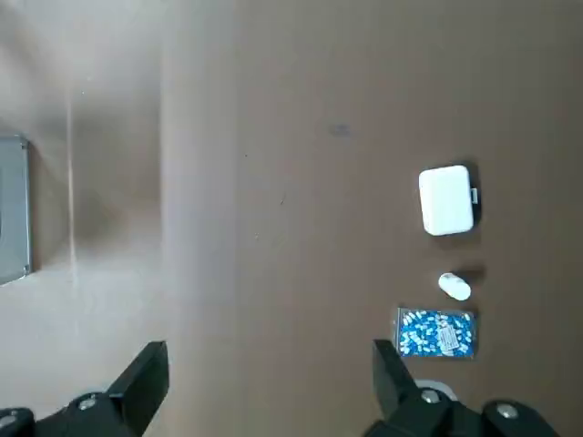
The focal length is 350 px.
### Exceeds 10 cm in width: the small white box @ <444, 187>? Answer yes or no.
No

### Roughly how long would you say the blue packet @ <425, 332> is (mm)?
About 140 mm.

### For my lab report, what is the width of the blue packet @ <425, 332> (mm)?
Just about 82 mm.

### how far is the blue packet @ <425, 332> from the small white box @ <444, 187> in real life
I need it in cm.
Somewhere around 25.6 cm.

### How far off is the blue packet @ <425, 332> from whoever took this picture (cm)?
It's about 61.6 cm away.

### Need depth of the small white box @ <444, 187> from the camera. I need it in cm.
Maybe 56.5 cm.

